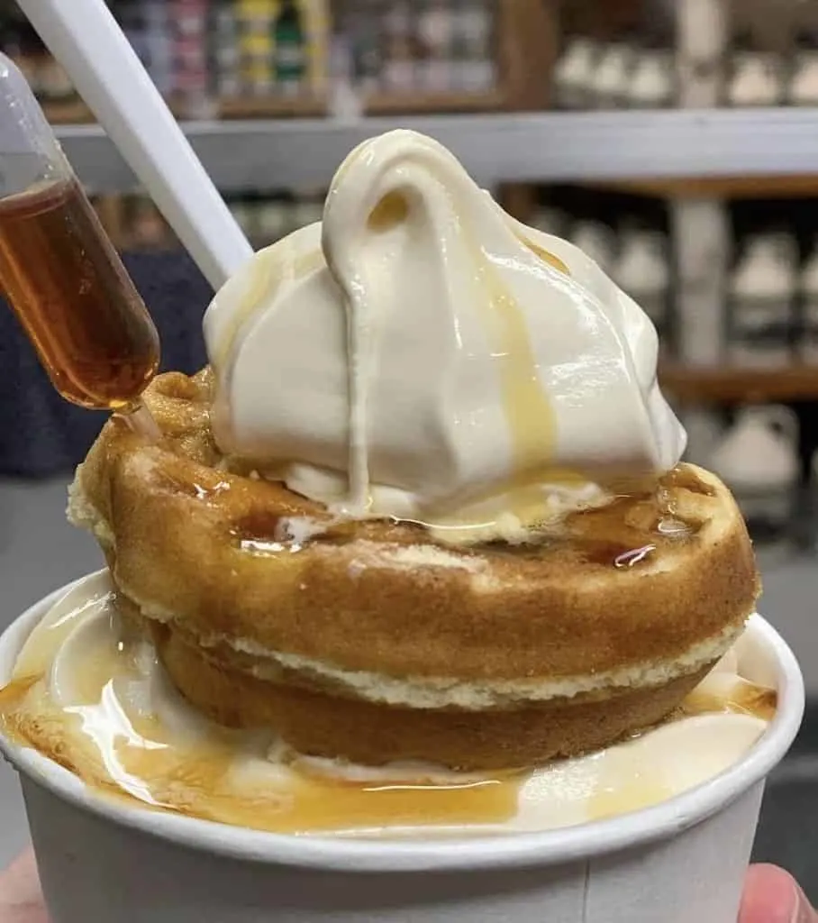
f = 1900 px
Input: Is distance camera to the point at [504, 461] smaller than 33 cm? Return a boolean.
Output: True
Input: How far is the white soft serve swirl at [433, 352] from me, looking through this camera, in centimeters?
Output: 26.2 cm
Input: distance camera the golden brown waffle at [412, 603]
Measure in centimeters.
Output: 25.0 cm
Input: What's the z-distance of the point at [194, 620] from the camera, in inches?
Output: 10.0 in
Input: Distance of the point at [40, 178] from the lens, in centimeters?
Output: 26.5 cm
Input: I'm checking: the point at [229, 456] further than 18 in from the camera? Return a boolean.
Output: False
